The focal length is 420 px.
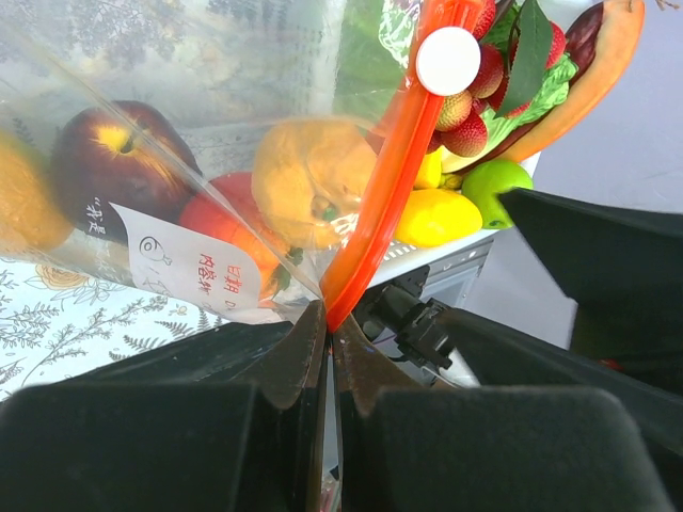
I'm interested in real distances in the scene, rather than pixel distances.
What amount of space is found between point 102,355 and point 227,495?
404 millimetres

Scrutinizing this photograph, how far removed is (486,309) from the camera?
847mm

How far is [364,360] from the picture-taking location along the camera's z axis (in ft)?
0.300

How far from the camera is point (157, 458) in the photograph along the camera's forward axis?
0.098ft

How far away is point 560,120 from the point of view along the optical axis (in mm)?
445

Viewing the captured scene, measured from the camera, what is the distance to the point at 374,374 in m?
0.083

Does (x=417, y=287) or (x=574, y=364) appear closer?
(x=574, y=364)

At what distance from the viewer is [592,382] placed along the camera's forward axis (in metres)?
0.132

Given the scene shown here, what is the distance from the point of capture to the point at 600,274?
20.3cm

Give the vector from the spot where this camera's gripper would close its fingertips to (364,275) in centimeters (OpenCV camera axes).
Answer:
(1.1, -1.3, -1.7)

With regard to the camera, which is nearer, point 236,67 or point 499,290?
point 236,67

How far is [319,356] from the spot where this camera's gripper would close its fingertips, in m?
0.050

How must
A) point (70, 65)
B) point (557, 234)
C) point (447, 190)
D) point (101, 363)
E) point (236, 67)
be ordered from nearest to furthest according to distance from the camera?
point (557, 234), point (70, 65), point (236, 67), point (101, 363), point (447, 190)

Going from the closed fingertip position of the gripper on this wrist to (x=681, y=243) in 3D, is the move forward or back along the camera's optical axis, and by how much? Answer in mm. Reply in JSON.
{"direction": "forward", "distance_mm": 26}

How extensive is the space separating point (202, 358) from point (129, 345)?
0.297 feet

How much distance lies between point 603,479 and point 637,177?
721mm

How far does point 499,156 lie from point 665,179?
0.279m

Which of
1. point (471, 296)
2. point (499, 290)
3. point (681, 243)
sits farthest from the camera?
point (471, 296)

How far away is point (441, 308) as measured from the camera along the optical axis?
56.5 centimetres

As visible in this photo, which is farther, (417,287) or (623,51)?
(417,287)

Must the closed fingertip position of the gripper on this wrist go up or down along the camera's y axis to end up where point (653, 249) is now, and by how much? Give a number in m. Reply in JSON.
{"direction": "up", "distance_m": 0.023}

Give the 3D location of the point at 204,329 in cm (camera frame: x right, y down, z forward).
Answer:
(-13.6, 7.3, 44.1)

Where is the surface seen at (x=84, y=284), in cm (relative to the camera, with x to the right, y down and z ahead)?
(-19.9, 2.0, 33.3)

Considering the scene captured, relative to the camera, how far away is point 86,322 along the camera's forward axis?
1.152 ft

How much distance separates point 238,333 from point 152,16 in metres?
0.320

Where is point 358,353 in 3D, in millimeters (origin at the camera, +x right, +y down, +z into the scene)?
(6, 22, 97)

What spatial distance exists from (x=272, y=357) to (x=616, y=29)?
0.481m
